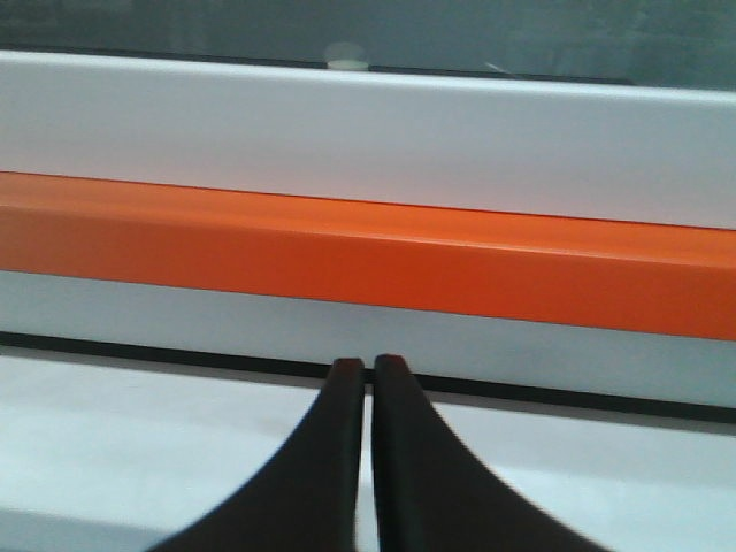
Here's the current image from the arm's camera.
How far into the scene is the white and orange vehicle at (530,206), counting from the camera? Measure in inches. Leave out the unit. 6.9
